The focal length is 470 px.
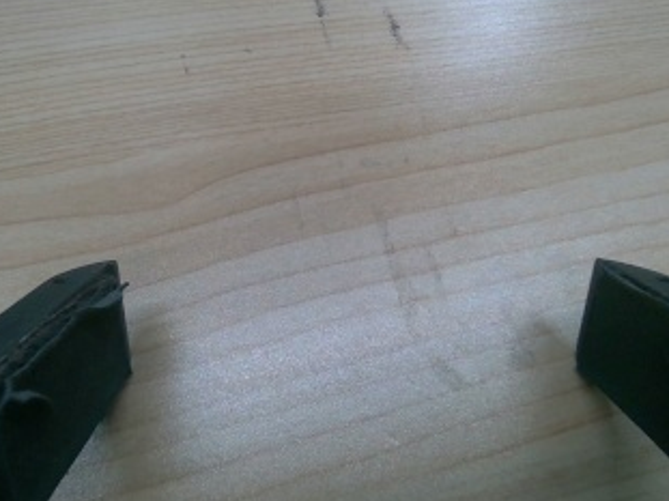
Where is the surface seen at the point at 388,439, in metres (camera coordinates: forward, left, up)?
(0.096, -0.011, -0.039)

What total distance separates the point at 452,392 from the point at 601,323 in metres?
0.032

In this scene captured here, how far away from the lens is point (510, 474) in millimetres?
95

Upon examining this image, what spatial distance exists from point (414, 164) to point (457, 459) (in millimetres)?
72

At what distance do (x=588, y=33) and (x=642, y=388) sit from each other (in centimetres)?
12.0

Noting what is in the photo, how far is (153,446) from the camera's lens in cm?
9.2

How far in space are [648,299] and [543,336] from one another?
0.034 meters

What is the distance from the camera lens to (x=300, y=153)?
12.5 cm

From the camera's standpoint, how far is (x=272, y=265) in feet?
0.362

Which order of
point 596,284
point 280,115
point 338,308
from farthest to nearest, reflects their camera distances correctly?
point 280,115
point 338,308
point 596,284

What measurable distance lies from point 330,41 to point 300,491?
0.123 meters

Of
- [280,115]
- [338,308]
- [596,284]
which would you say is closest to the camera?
[596,284]

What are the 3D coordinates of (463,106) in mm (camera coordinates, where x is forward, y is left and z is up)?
(135, -36, 41)

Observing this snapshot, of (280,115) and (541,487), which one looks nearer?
(541,487)

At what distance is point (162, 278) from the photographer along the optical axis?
0.107 metres

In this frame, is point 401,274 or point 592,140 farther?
point 592,140

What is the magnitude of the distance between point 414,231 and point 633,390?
0.181 feet

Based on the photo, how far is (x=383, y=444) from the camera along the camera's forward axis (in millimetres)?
96

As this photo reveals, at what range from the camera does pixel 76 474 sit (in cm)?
7.9

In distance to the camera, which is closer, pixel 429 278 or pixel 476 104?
pixel 429 278

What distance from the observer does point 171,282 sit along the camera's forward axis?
107mm

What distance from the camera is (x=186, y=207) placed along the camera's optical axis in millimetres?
116

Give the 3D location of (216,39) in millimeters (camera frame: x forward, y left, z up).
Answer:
(142, 37, 65)
